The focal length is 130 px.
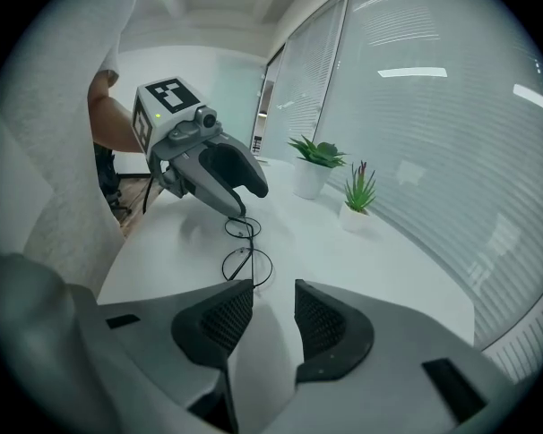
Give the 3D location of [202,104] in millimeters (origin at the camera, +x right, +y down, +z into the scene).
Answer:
(-88, -143, 131)

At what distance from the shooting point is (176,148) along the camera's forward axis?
126mm

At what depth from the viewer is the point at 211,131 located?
153 millimetres

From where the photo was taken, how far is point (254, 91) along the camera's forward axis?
5.925ft

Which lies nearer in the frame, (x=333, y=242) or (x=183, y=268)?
(x=183, y=268)

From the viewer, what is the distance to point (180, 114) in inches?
4.41

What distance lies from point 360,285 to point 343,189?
0.493 meters

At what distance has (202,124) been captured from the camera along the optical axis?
0.137m

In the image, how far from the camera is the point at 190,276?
0.123 meters

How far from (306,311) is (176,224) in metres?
0.202

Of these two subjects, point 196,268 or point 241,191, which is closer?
point 196,268

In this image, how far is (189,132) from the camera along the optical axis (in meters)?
0.128

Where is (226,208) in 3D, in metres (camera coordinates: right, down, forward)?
(-0.049, -0.009, 0.143)

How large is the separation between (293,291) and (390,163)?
0.496 m

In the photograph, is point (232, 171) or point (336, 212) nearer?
point (232, 171)

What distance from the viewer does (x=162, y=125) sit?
0.101 m

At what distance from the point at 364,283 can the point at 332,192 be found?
0.404 m
